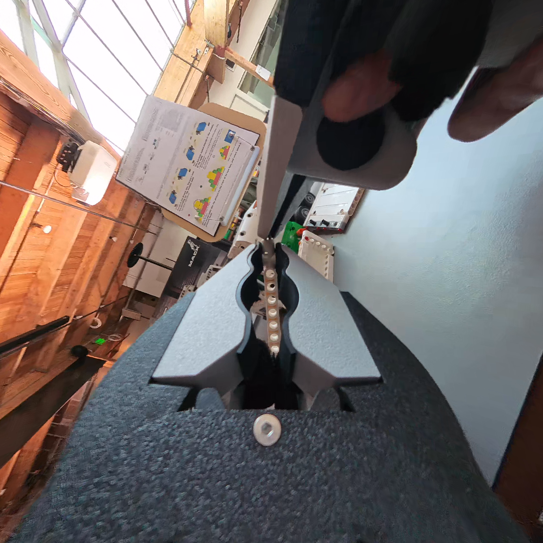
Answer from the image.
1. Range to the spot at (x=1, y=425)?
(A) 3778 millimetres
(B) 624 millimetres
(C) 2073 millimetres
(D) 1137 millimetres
(A) 3778 millimetres
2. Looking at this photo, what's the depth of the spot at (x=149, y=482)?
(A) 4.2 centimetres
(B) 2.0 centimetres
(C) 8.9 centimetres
(A) 4.2 centimetres
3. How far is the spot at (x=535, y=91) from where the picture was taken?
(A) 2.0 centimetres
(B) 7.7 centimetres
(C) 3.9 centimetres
(B) 7.7 centimetres
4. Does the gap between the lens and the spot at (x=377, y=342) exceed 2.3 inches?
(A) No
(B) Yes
(B) Yes
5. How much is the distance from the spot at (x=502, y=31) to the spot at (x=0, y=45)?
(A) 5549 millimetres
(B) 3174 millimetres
(B) 3174 millimetres
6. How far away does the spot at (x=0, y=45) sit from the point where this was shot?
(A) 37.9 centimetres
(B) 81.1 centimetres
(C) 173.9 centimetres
(C) 173.9 centimetres
